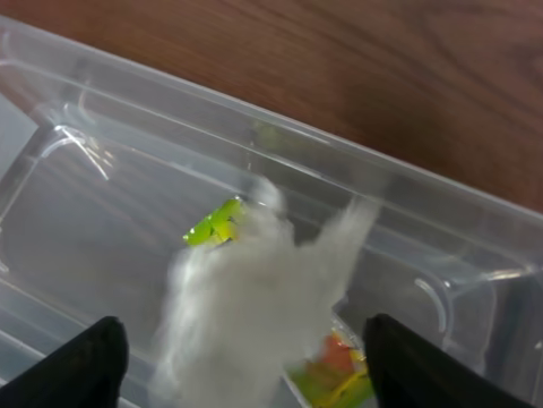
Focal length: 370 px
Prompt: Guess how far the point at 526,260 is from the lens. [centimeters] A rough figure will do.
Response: 16 cm

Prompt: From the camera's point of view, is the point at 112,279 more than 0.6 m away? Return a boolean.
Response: False

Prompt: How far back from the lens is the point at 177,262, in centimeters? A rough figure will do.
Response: 23 cm

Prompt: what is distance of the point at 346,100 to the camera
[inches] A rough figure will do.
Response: 11 in

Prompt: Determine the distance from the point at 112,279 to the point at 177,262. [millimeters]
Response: 43 mm

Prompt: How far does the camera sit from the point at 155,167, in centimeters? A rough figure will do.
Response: 25 cm

